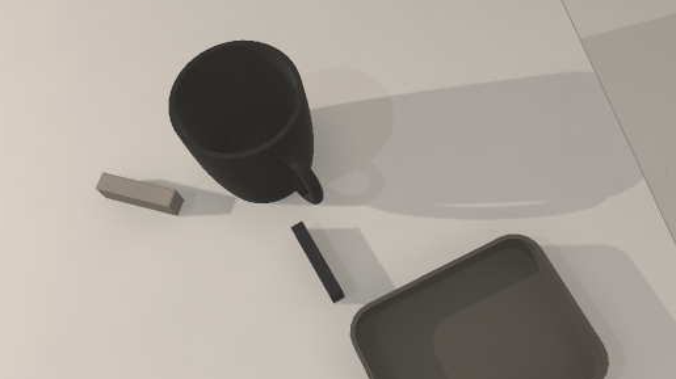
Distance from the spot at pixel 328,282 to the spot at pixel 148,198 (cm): 16.1 cm
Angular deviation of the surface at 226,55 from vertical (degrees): 0 degrees
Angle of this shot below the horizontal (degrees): 65 degrees
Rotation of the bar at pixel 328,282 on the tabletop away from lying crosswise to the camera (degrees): 61 degrees
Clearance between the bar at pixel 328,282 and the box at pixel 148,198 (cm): 9.9 cm
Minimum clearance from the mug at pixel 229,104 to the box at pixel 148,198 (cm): 3.1 cm
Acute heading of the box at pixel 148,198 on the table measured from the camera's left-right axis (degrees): 17 degrees
